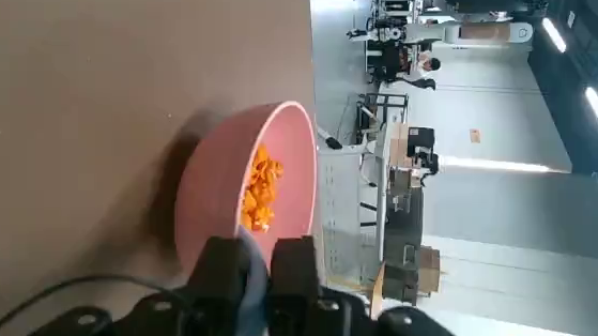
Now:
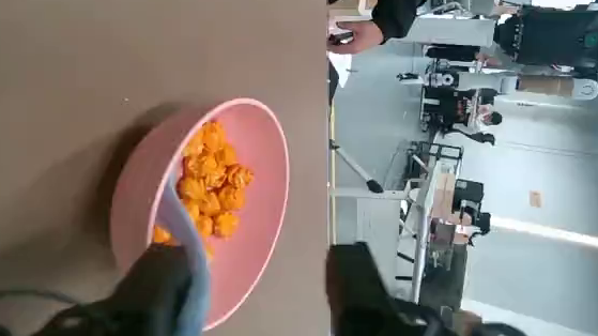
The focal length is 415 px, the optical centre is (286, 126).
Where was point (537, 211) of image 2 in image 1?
[477, 146]
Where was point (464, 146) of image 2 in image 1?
[409, 93]
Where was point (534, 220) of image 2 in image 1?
[475, 156]
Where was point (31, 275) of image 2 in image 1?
[116, 305]
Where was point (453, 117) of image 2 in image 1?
[395, 66]
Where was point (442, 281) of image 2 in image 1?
[403, 223]
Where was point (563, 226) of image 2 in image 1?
[500, 157]
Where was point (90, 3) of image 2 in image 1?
[133, 25]
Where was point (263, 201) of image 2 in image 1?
[294, 191]
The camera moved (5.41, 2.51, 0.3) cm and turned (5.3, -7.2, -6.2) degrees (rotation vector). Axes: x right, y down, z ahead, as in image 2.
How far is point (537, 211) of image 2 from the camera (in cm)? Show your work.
Same point in image 1: (477, 146)
Lens distortion: small
With the camera's turn undone = (477, 146) rotated by (-5.3, 7.2, 6.2) degrees = (541, 213)
Disparity in x = 541 − 537 = 4 px, too small to triangulate
Estimated depth ≈ 537.4 cm
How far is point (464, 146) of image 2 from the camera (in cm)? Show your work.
Same point in image 1: (409, 93)
Lens distortion: small
With the camera's turn undone = (409, 93) rotated by (-5.3, 7.2, 6.2) degrees = (469, 148)
Disparity in x = 469 − 464 = 5 px, too small to triangulate
Estimated depth ≈ 628.6 cm
